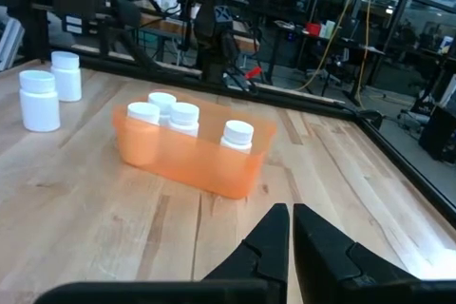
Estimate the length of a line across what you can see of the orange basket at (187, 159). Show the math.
Physical size ≈ 17.9 cm
Opposite edges: (113, 116), (262, 163)
Size in the image = √((262 - 113)² + (163 - 116)²) = 156 px
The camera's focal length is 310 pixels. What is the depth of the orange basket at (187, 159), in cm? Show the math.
Depth = focal length × physical size / size in the image = 310 × 17.9 / 156 = 35.6 cm
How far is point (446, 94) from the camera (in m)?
3.68
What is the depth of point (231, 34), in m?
0.66
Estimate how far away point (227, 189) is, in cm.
37.4
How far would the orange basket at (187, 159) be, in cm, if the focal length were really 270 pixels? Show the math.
Depth = focal length × physical size / size in the image = 270 × 17.9 / 156 = 31.0 cm
